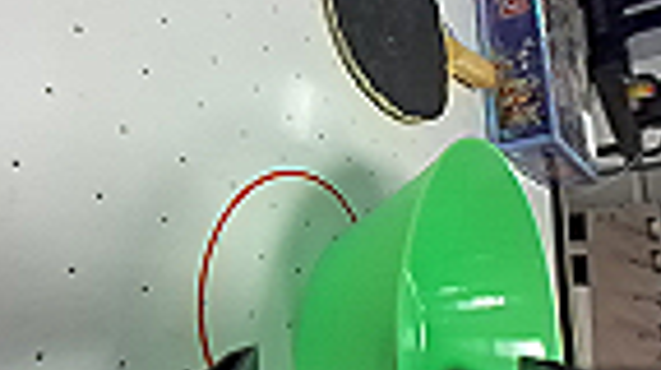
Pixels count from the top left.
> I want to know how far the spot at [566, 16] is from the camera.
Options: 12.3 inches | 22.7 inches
22.7 inches
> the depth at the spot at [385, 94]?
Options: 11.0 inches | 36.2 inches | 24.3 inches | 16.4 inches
11.0 inches
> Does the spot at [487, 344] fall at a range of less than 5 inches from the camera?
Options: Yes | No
No
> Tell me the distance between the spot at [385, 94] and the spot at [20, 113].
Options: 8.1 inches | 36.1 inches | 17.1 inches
8.1 inches
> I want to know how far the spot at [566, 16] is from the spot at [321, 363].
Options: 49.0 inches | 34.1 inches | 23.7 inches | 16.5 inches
23.7 inches
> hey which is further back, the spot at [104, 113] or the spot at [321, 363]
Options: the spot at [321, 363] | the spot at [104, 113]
the spot at [321, 363]
